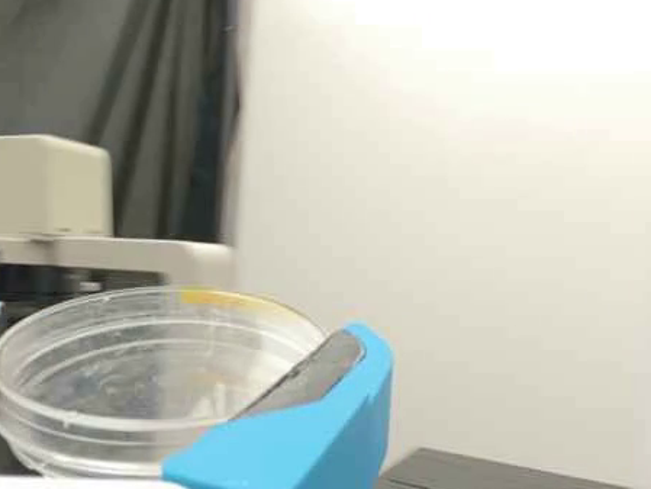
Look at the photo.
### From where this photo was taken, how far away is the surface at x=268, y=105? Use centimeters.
About 98.6 centimeters.

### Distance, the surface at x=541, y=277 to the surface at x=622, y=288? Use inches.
About 3.7 inches.

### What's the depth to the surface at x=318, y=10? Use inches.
About 37.8 inches.

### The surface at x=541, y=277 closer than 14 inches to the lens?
No.

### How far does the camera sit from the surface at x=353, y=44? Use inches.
About 36.7 inches.

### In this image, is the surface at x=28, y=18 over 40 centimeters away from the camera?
Yes.

